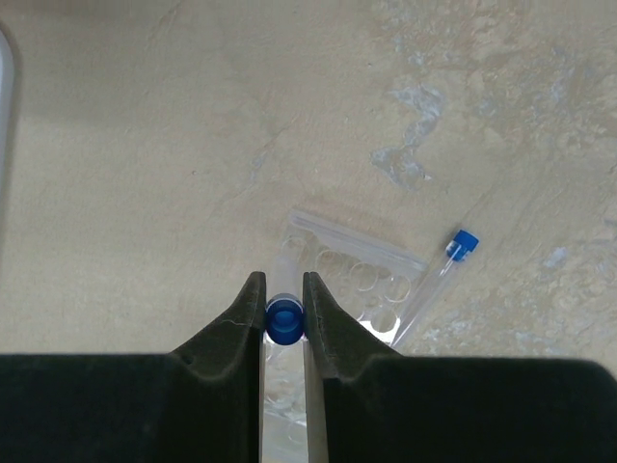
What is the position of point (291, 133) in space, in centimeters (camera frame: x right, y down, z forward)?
(-1.0, -5.6, 24.0)

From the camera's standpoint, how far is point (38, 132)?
23.2 cm

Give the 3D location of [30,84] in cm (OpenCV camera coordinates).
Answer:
(-15.7, -8.3, 22.8)

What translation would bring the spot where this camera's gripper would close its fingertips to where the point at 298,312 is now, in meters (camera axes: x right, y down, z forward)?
(0.005, 0.007, -0.021)

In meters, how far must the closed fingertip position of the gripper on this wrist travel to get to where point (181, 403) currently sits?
0.109

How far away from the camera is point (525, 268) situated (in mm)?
259

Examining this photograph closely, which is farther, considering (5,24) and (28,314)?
(28,314)

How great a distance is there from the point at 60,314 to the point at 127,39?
0.167 metres

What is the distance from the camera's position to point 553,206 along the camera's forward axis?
0.835ft

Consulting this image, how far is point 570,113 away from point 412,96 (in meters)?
0.093

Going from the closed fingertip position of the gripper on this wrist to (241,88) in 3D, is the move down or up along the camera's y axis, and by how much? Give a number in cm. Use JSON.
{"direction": "up", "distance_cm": 9.8}

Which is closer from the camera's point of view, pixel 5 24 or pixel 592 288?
pixel 5 24

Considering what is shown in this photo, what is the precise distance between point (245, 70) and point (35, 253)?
0.537 feet

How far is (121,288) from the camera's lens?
247 mm

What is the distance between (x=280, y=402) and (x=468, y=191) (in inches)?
6.80

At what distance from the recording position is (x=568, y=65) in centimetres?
24.4

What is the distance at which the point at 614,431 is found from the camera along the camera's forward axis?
31 mm

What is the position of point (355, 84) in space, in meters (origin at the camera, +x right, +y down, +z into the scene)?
(0.026, -0.083, 0.239)

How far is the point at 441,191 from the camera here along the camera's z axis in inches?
9.82

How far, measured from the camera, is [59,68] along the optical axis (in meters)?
0.228

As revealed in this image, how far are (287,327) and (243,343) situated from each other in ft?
0.143

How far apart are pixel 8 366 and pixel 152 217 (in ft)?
0.723

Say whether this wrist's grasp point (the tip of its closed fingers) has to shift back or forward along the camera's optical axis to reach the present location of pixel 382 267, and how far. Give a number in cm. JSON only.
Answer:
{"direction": "forward", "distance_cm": 10.4}

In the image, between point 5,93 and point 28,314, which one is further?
point 28,314

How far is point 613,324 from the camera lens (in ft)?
0.875
